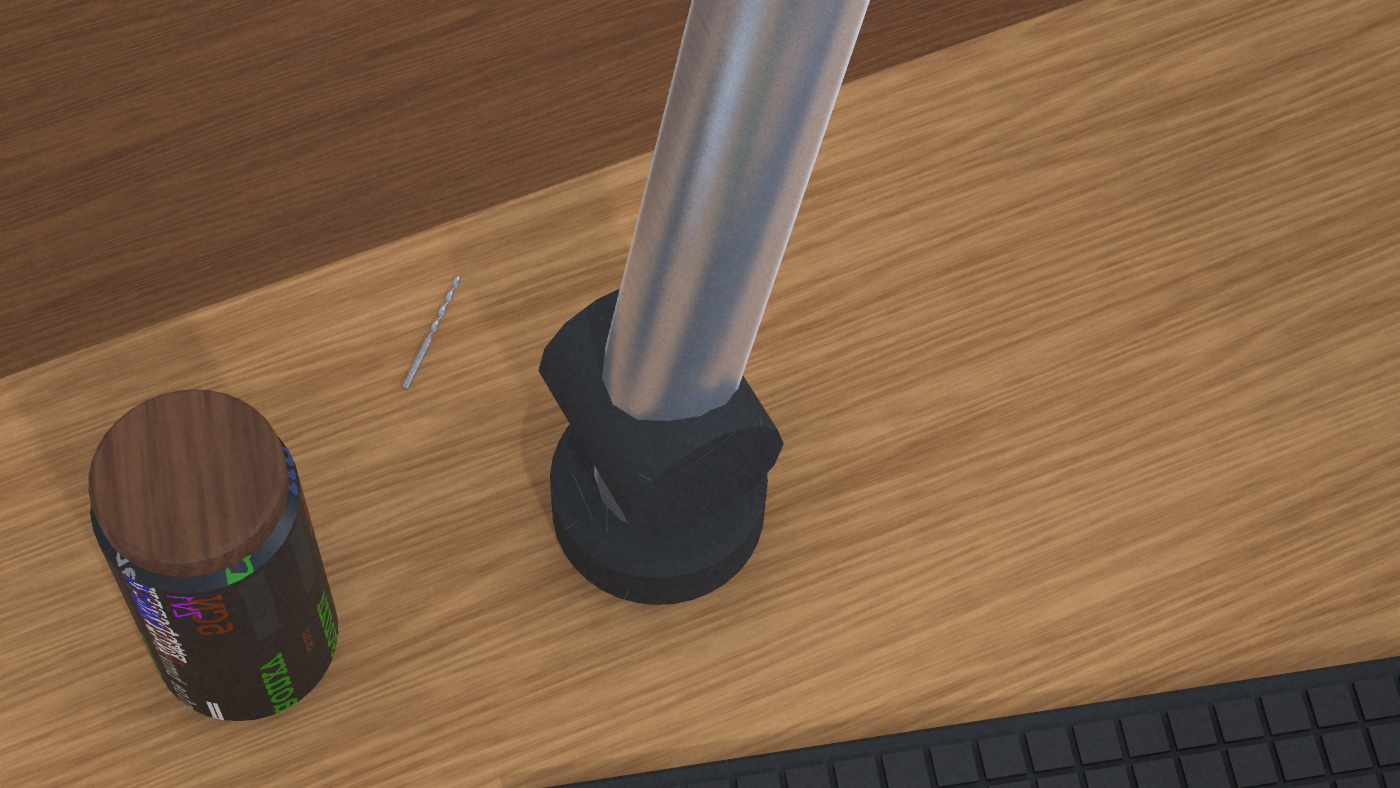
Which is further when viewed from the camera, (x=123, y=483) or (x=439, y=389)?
(x=439, y=389)

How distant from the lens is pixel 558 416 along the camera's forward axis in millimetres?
1007

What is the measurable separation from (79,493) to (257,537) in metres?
0.195

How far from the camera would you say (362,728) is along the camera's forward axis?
93.8cm

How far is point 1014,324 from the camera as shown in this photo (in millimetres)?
1034

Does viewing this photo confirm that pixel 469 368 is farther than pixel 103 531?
Yes

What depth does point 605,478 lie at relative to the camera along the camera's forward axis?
88.9 cm

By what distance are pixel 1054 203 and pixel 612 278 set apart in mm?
201

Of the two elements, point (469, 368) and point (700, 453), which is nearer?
point (700, 453)

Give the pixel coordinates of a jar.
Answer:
(214,553)

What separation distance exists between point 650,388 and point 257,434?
13.9 centimetres

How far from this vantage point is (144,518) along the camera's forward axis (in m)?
0.815

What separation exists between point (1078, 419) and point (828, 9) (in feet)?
1.206

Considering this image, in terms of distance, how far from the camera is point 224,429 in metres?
0.832

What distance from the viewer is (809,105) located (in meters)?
0.727

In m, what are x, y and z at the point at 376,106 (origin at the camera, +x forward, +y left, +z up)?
(2.205, 0.299, 0.266)

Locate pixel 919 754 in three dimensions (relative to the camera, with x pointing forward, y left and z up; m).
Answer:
(0.921, -0.085, -0.139)

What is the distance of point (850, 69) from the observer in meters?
2.237
